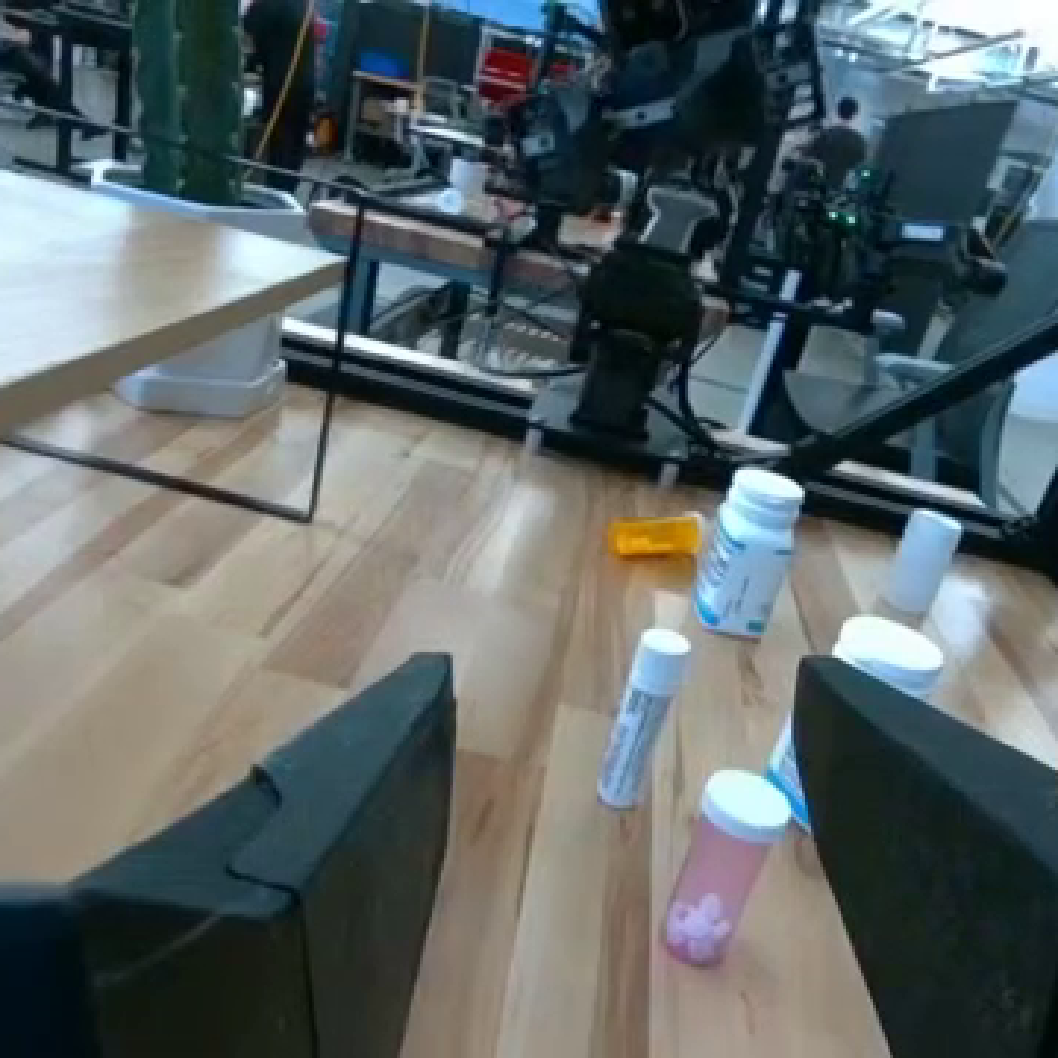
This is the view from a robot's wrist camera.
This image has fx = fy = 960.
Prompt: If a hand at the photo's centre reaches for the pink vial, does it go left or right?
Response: right

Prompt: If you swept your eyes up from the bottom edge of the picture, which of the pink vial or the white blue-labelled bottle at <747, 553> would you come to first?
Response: the pink vial

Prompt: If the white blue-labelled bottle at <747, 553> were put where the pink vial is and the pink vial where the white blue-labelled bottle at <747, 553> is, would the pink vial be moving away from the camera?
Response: yes

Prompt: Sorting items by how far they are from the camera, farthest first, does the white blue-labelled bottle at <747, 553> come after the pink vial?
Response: no

